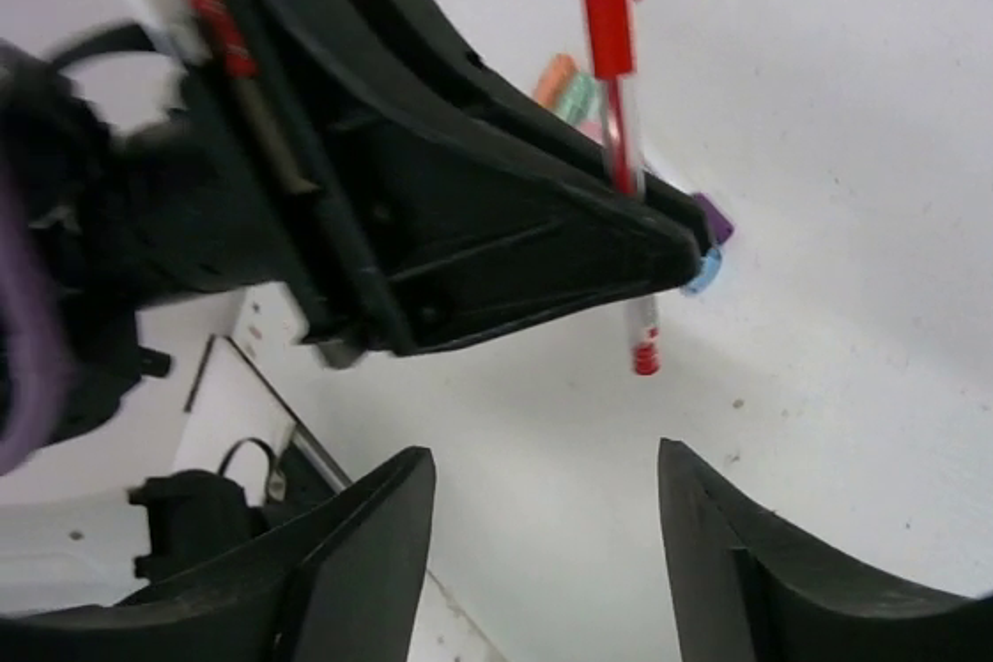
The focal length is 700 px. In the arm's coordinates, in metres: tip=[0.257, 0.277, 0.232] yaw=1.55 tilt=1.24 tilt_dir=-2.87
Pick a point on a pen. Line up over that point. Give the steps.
Pen: at (608, 7)
Going straight down, the gripper lands at: (861, 501)
Gap right in the picture ≈ 0.025 m (measured in the arm's xy plane; from this camera angle, the point appears left of the landing spot)
Gap up in the picture ≈ 0.097 m
Picture right, in the arm's axes = (cos(yaw), sin(yaw)) = (cos(1.55), sin(1.55)) = (0.021, 1.000)
Picture up, in the arm's axes = (-sin(yaw), cos(yaw)) = (-1.000, 0.021)
Move = gap right · picture right + gap up · picture up = 0.025 · (0.021, 1.000) + 0.097 · (-1.000, 0.021) = (-0.096, 0.027) m
Goal = tip + move = (0.257, 0.277) + (-0.096, 0.027) = (0.161, 0.304) m
Distance to move = √((-0.096)² + 0.027²) = 0.100 m
Already lined up (within 0.02 m)? 0.100 ≥ 0.02, so no
